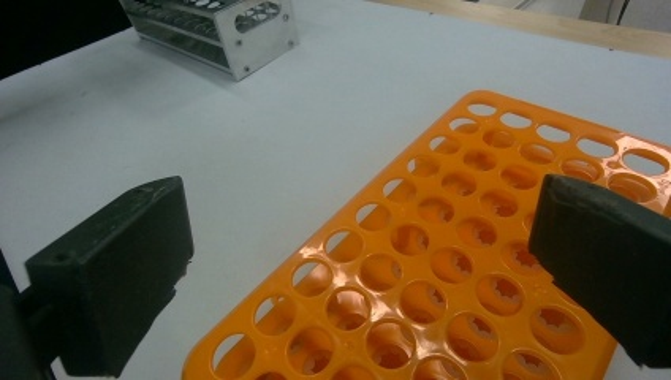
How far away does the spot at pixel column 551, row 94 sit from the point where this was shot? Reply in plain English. The depth is 29.9 cm.
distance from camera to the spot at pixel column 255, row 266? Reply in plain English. About 22.3 cm.
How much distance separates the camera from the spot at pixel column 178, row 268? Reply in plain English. That's 8.1 cm.
